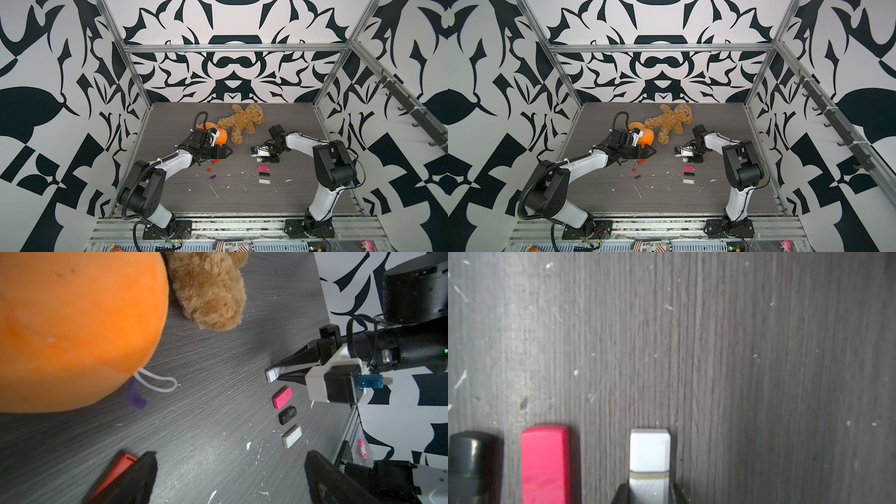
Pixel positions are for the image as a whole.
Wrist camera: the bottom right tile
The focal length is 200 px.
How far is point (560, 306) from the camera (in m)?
0.09
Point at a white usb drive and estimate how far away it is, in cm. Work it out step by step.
Position in the image: (648, 461)
Opposite edges: (630, 492), (668, 493)
Size in pixels = √((668 − 630)² + (493 − 492)²) = 38 px
Actual size ≈ 1.7 cm
Distance from the camera = focal length × actual size / size in pixels = 200 × 1.7 / 38 = 8.9 cm
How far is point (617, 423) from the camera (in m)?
0.09
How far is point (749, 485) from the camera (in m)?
0.10
